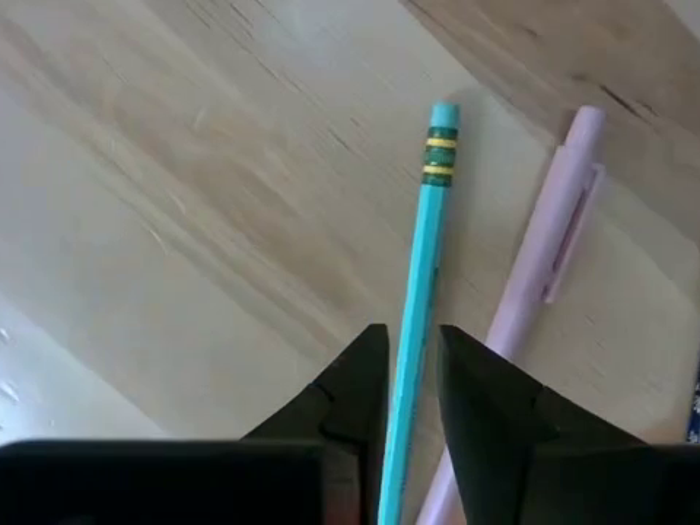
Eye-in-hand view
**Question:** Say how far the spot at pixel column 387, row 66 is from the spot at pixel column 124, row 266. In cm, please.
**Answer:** 9.2

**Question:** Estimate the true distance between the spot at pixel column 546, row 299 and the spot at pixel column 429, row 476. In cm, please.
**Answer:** 6.4

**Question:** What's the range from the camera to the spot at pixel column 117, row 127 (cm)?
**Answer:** 13.1

